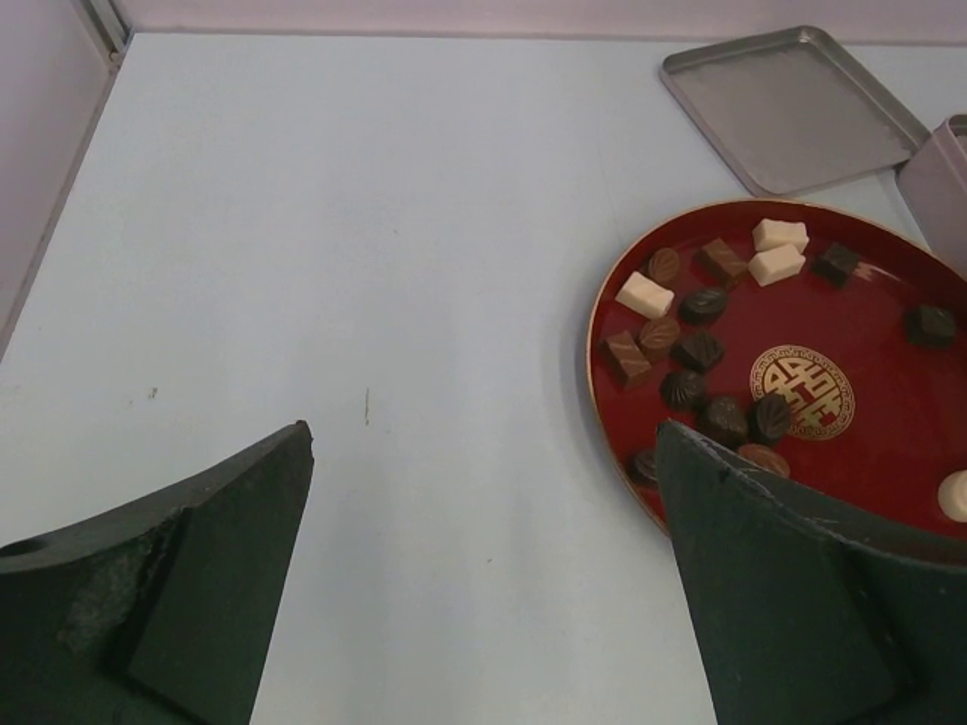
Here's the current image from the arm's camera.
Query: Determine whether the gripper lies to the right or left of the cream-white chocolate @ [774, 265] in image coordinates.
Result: Left.
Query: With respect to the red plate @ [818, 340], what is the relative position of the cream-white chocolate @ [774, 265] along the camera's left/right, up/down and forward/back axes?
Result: 2.6 cm left, 5.5 cm up, 1.2 cm forward.
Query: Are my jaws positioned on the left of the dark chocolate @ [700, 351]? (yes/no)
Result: Yes.
